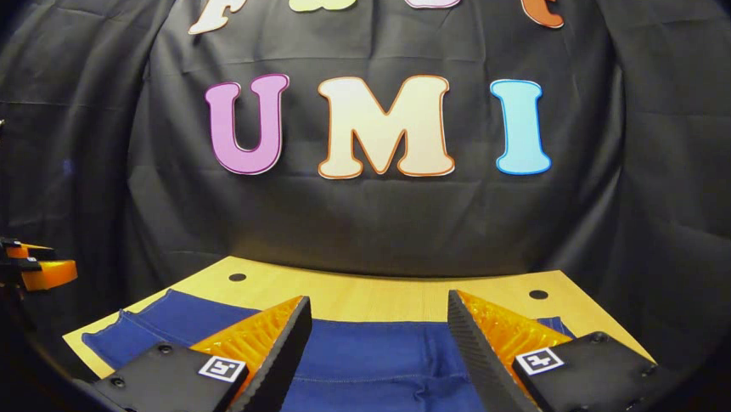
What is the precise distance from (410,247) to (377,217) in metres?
0.121

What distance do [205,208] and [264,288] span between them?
0.316m

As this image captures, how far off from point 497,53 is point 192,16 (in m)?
1.044

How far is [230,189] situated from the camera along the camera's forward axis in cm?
67.1

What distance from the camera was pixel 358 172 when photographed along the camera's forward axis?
2.081ft

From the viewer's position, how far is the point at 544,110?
574mm

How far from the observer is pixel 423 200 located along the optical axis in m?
0.638

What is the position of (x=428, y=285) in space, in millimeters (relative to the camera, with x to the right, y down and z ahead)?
(156, 233, 655)

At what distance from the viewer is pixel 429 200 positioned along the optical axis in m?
0.638

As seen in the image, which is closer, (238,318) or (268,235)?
(238,318)

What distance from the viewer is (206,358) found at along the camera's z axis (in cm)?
7.2

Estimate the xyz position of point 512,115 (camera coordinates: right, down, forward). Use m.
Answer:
(0.374, -0.255, 0.585)

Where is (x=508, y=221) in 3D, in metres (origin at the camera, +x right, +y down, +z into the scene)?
(0.366, 0.052, 0.632)

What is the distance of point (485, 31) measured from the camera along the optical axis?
559mm

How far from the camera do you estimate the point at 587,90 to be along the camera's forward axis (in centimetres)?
53.7

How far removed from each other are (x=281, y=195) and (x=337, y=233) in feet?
0.577

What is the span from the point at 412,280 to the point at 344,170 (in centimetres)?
36.3

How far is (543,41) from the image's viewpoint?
54.1cm

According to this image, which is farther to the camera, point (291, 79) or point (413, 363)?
point (291, 79)

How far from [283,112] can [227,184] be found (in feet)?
0.876

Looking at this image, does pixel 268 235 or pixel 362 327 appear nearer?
pixel 362 327
